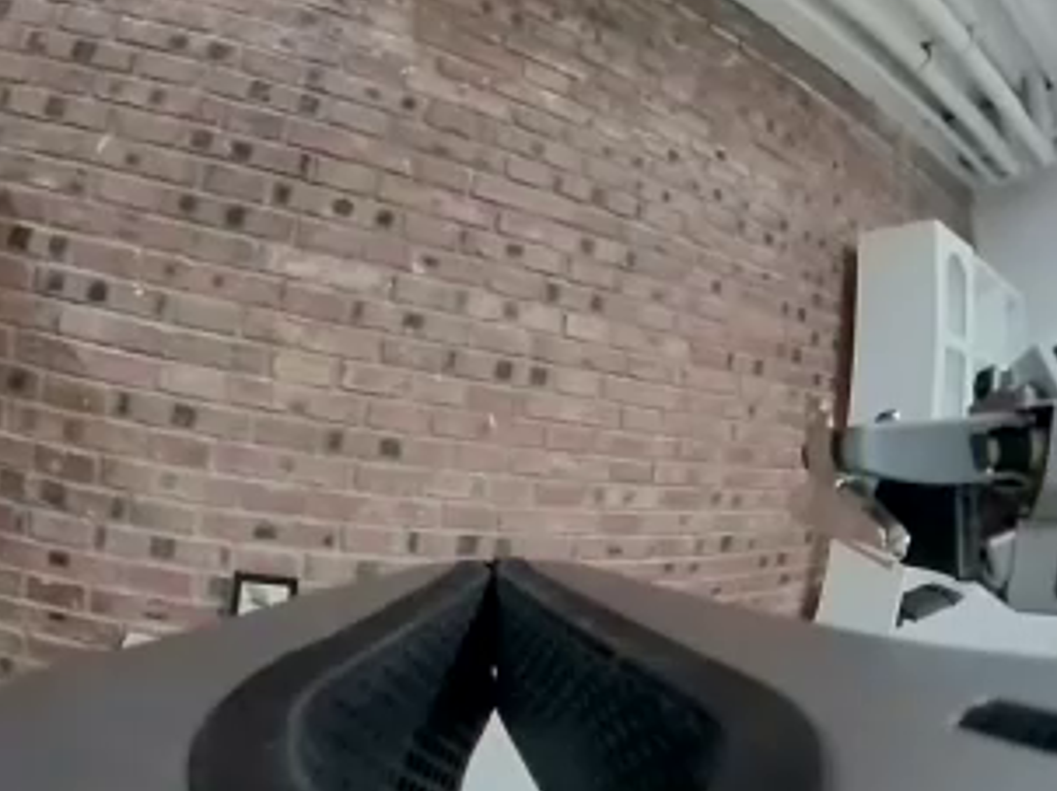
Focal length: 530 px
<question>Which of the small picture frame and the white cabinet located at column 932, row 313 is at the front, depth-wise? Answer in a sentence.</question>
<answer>It's the small picture frame.</answer>
